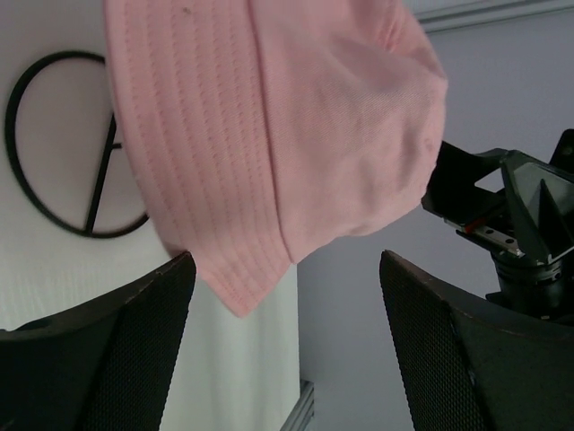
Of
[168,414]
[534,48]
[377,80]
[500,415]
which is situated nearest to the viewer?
[500,415]

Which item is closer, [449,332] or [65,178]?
[449,332]

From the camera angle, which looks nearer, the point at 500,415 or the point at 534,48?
the point at 500,415

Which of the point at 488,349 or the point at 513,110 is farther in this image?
the point at 513,110

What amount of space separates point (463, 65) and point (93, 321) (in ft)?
2.323

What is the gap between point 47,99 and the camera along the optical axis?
232 millimetres

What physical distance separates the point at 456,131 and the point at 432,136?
537 mm

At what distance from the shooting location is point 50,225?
0.774ft

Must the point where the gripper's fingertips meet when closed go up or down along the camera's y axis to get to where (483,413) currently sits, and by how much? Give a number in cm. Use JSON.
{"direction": "down", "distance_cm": 2.4}

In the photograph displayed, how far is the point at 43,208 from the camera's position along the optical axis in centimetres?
23.1

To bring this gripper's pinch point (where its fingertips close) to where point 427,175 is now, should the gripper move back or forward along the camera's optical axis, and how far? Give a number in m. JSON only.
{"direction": "forward", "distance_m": 0.030}

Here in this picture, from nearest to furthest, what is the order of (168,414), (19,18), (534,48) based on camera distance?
(19,18) → (168,414) → (534,48)

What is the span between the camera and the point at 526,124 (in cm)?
59.7

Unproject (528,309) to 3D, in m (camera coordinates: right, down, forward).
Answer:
(0.226, 0.086, 0.329)

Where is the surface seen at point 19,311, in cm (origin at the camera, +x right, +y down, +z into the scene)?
(-17.1, 5.8, 21.9)

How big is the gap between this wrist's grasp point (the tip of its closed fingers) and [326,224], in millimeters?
38

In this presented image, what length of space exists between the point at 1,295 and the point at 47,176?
7.9cm

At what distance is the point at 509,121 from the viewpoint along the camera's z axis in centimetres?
60.5

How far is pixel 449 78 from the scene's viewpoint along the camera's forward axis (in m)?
0.628

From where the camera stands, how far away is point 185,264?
138mm

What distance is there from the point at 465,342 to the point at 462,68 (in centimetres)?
67.0

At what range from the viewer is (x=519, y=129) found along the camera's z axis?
60.1 cm

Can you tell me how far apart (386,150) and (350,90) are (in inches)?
1.28

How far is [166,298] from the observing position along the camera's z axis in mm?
118

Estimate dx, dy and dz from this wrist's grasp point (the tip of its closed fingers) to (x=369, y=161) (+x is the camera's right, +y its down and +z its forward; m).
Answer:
(0.038, -0.044, 0.011)

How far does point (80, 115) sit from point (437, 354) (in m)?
0.276

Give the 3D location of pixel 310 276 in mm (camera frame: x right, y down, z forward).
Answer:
(45, 127, 772)
